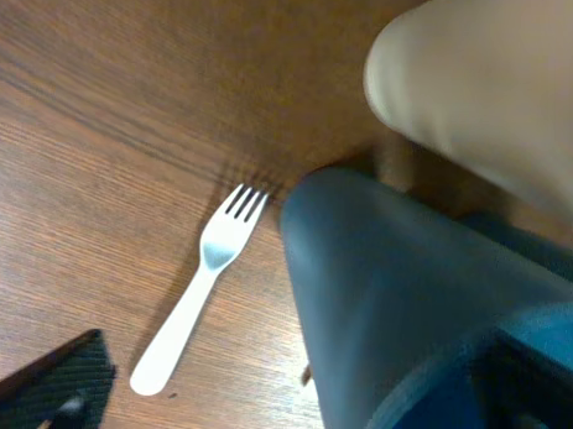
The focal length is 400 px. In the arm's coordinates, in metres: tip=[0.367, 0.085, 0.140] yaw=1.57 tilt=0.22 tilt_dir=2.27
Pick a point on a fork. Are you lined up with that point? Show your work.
Fork: pixel (234, 219)
Spot straight below the gripper: (249, 187)
Error right in the picture ~ -0.010 m
Error up in the picture ~ -0.018 m
Picture right, in the arm's axes = (cos(yaw), sin(yaw)) = (cos(1.57), sin(1.57)) = (0.001, 1.000)
Picture up, in the arm's axes = (-sin(yaw), cos(yaw)) = (-1.000, 0.001)
Move = error right * picture right + error up * picture up = -0.010 * (0.001, 1.000) + (-0.018) * (-1.000, 0.001) = (0.018, -0.010) m
New position = tip + move = (0.367, 0.085) + (0.018, -0.010) = (0.385, 0.075) m
Distance to move = sqrt(0.018**2 + (-0.010)**2) = 0.021 m
Lined up (within 0.02 m)? 0.021 >= 0.02, so no
